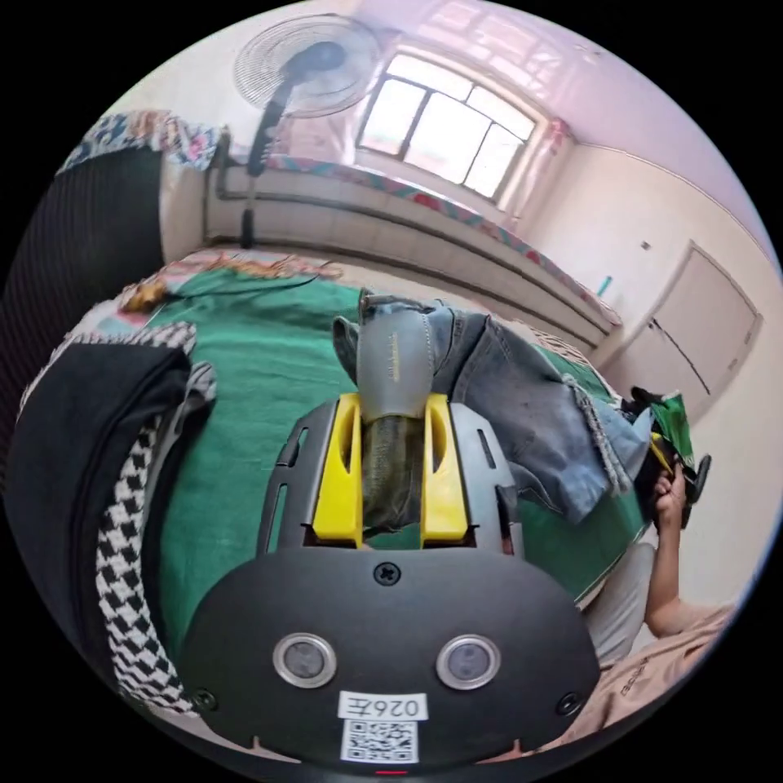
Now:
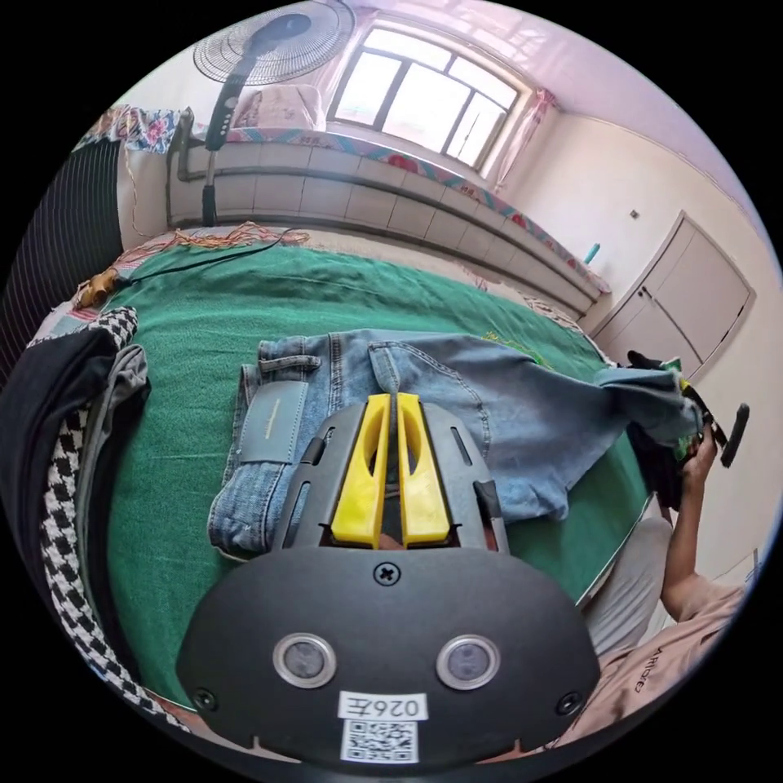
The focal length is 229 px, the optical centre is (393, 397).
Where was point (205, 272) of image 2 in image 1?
[254, 299]
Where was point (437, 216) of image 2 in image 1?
[458, 253]
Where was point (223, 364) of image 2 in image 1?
[281, 386]
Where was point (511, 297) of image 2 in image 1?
[523, 333]
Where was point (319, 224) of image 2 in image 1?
[349, 255]
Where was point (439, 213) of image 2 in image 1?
[459, 250]
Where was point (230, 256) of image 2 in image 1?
[276, 287]
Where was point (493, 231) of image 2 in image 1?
[509, 267]
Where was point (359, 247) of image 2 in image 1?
[388, 285]
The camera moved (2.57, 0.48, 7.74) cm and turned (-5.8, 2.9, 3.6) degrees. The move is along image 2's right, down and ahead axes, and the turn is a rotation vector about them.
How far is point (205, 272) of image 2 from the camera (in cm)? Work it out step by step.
In image 1: (254, 299)
Lens distortion: too large to triangulate
Depth by eye: about 32.9 cm
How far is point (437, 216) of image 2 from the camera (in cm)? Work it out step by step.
In image 1: (458, 253)
Lens distortion: too large to triangulate
Depth by eye: about 104.1 cm
